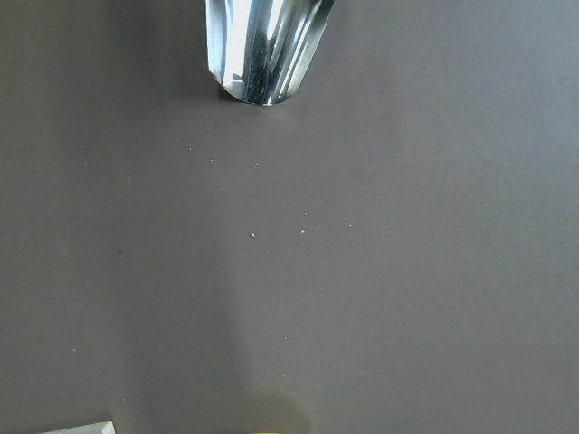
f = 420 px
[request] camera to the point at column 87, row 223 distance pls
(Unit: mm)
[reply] 331 millimetres or so.
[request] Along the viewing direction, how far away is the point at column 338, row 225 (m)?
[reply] 0.332 metres, roughly.
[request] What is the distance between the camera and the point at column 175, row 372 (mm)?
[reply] It's about 339 millimetres away.
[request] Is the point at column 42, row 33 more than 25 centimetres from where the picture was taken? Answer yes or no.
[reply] Yes.
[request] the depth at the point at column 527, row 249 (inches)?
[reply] 13.1 inches from the camera.
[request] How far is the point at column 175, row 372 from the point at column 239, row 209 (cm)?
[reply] My estimate is 14.3 centimetres.
